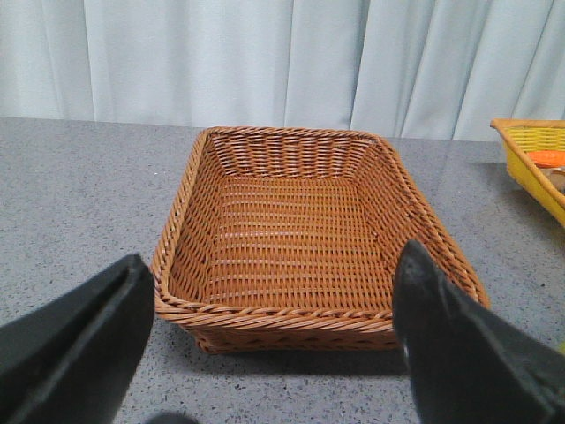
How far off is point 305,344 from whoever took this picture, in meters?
Approx. 0.322 meters.
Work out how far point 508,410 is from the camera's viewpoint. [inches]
Approx. 2.7 inches.
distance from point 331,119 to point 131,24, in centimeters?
Approx. 34.7 centimeters.
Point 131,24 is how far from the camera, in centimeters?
Approx. 64.8 centimeters.
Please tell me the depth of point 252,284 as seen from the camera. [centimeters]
Approx. 38.5 centimeters.
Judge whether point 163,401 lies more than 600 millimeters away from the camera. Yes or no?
No.
